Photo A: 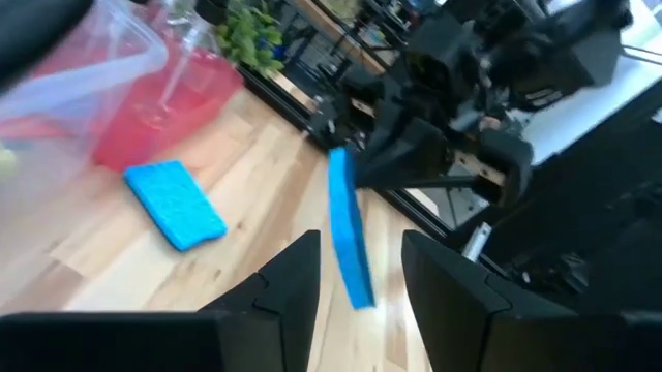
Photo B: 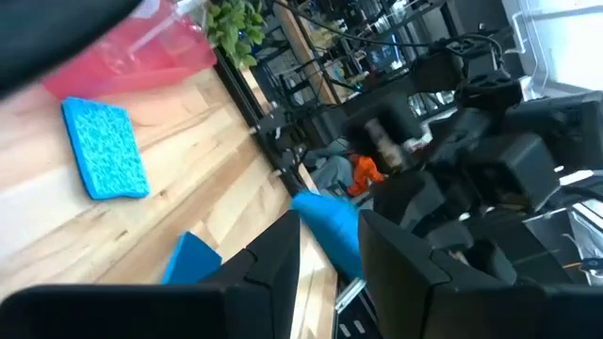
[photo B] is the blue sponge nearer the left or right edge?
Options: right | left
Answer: left
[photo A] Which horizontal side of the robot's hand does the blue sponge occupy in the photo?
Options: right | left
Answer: left
